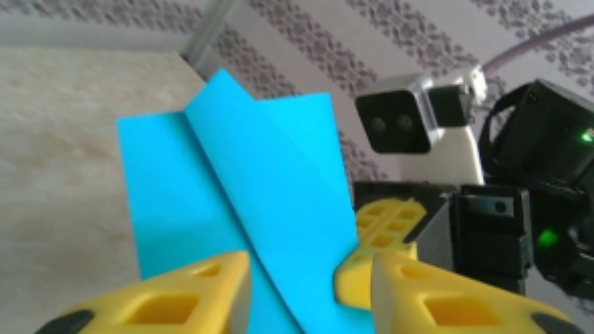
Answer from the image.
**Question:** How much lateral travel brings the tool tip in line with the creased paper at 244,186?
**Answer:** left by 0.9 inches

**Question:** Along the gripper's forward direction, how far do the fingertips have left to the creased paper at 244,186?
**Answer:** about 1.9 inches

